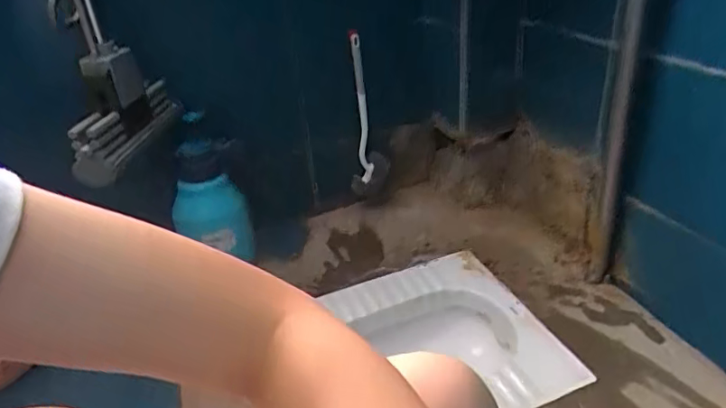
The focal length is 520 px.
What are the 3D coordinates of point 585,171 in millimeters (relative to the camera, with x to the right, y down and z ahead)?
(429, -62, 994)

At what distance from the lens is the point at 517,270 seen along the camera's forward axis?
3.379ft

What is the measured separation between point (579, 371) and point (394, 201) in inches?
24.36

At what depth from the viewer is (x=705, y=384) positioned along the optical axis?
0.777 m

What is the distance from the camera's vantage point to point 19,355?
200mm

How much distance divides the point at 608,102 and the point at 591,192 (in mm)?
181

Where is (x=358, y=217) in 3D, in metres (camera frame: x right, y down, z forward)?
(-0.012, 0.032, 1.273)

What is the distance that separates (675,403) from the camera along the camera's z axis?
2.459 feet

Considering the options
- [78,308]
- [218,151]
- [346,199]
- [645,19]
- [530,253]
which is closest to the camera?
[78,308]

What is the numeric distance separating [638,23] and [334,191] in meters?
0.763

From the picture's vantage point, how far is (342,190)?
1.302 m

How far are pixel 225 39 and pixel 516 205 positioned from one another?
72.5 cm

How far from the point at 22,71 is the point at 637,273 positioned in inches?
43.18

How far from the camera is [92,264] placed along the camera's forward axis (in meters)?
0.220

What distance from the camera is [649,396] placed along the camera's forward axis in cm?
76.7

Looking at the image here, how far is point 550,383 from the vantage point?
80.6cm

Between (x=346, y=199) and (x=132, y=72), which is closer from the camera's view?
(x=132, y=72)

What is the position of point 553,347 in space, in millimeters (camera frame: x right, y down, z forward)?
(322, 244, 873)

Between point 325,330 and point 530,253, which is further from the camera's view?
point 530,253

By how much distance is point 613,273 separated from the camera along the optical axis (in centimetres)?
97.7

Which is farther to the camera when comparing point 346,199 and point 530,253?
point 346,199

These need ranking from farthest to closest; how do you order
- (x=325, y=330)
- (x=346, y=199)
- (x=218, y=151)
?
(x=346, y=199) > (x=218, y=151) > (x=325, y=330)

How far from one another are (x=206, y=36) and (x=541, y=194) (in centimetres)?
74.3
